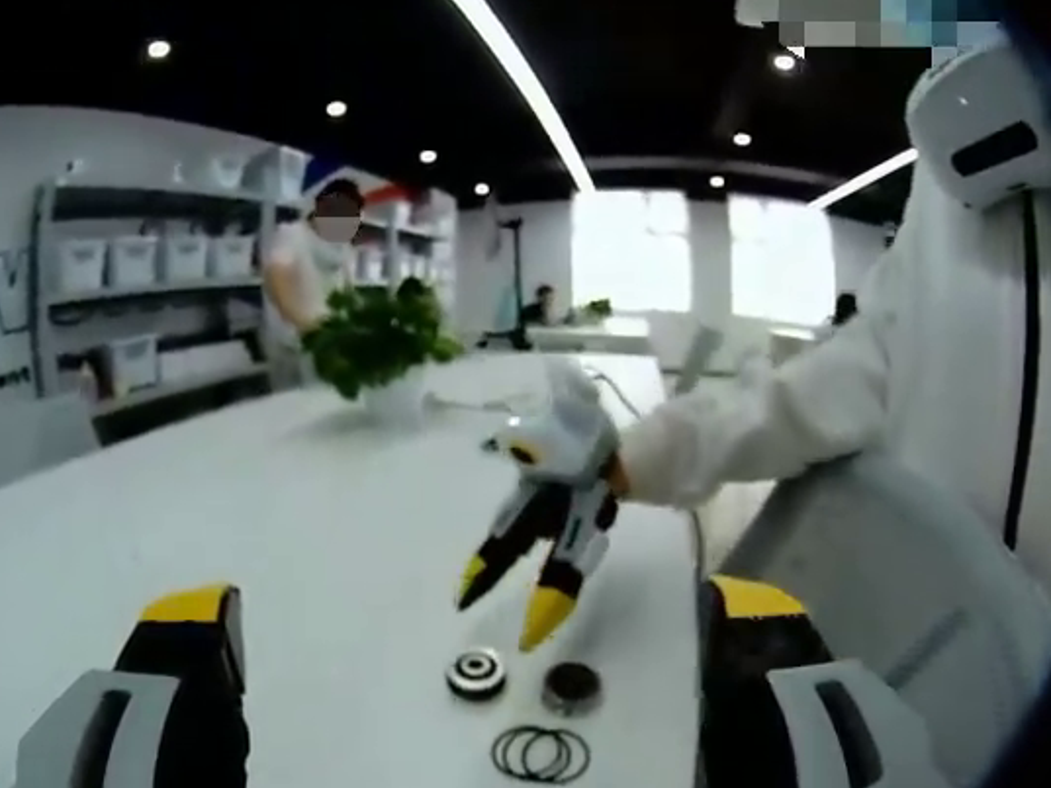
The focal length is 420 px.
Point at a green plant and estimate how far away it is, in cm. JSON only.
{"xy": [374, 335], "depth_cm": 83.7}
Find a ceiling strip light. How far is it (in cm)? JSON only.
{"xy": [502, 42], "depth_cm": 172.5}
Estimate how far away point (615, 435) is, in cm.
30.3
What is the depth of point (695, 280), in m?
4.52
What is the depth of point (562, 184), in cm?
490.1
